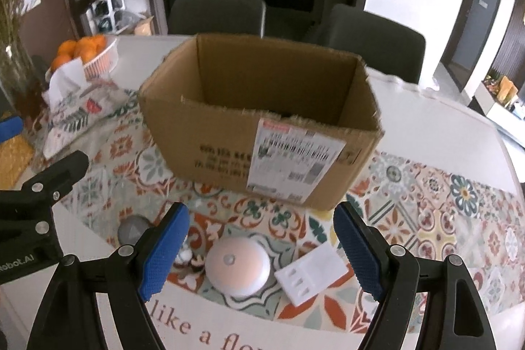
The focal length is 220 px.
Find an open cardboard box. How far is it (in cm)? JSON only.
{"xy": [258, 128], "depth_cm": 18.8}
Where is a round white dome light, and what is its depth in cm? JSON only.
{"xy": [238, 264], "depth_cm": 21.0}
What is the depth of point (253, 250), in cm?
22.4
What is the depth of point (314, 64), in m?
0.280
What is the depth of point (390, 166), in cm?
33.7
